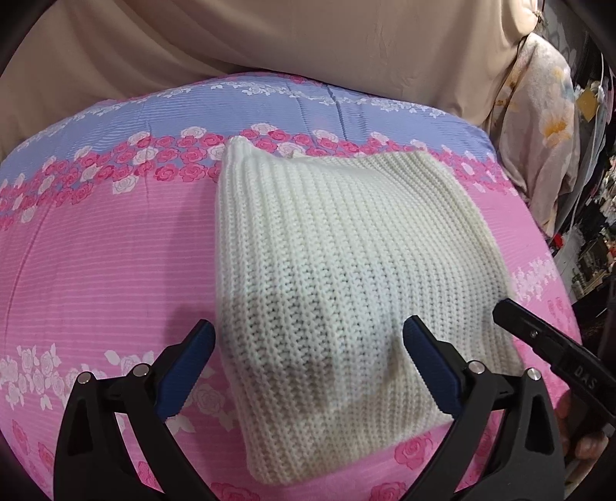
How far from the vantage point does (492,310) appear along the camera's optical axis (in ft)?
0.430

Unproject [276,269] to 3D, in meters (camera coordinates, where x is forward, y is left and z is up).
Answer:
(0.120, 0.015, -0.008)

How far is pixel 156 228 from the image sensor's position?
19.5cm

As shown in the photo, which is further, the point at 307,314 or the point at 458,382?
the point at 307,314

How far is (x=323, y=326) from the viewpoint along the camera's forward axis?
10.9 centimetres

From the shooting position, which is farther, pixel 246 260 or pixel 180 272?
pixel 180 272

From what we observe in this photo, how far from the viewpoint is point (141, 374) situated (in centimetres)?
6.0

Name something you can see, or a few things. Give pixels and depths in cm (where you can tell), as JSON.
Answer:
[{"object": "cream knitted garment", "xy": [346, 246], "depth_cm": 13.4}, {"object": "floral cloth", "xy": [539, 135]}, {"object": "beige curtain", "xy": [269, 38]}]

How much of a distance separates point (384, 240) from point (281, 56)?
0.469 meters

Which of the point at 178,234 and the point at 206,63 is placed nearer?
the point at 178,234

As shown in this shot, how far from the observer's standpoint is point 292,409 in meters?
0.097

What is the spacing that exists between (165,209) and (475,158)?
62.2 cm

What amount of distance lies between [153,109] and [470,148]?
686 millimetres

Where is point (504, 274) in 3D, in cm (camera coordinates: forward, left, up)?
(14.1, -15.7, -1.7)

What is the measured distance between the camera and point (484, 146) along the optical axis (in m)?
0.468

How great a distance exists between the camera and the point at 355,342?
11.0cm

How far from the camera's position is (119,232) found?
18.2cm

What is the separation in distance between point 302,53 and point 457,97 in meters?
0.418
